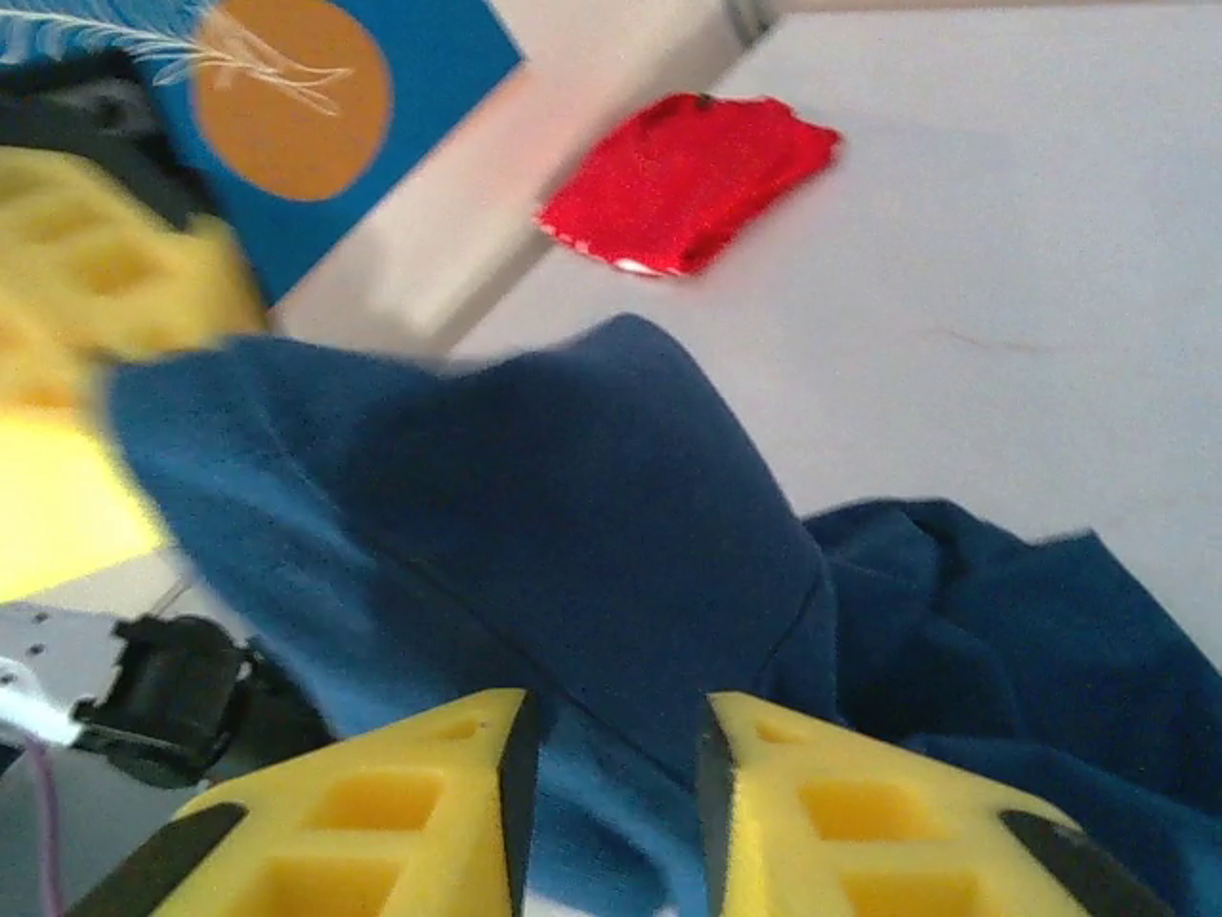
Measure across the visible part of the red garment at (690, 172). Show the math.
Actual size ~ 20.0 cm
Edge pixels: (589, 255), (779, 101)
Size in the image = sqrt((779 - 589)**2 + (255 - 101)**2) = 245 px
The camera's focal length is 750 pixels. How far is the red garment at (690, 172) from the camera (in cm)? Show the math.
Depth = focal length * actual size / size in the image = 750 * 20.0 / 245 = 61.2 cm
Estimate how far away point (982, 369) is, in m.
0.411
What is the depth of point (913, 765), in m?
0.071
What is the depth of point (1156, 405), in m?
0.350
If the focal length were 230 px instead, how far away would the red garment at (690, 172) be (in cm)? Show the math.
Depth = focal length * actual size / size in the image = 230 * 20.0 / 245 = 18.8 cm
